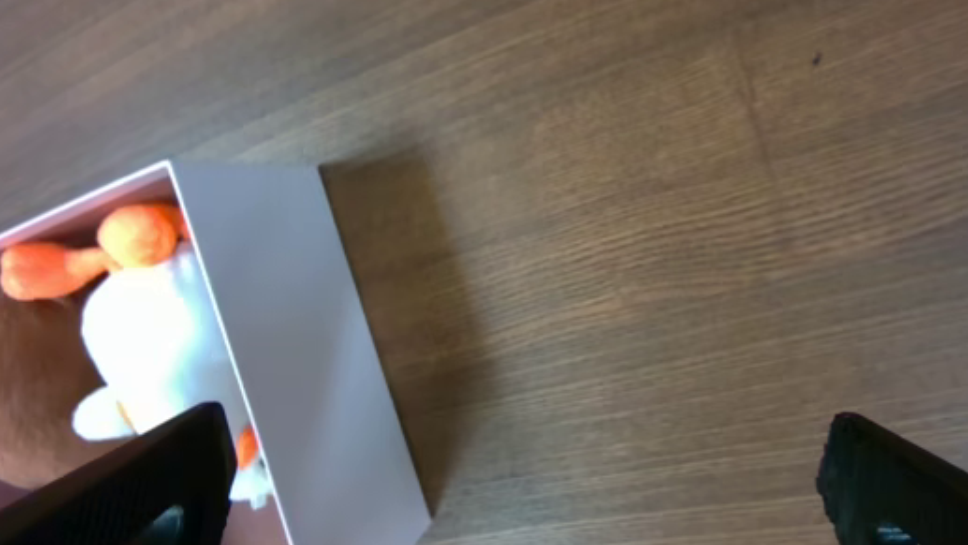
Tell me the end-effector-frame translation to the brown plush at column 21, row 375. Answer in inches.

left by 9.0, then down by 4.1, then forward by 5.5

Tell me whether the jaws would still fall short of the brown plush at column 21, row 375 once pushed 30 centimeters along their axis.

no

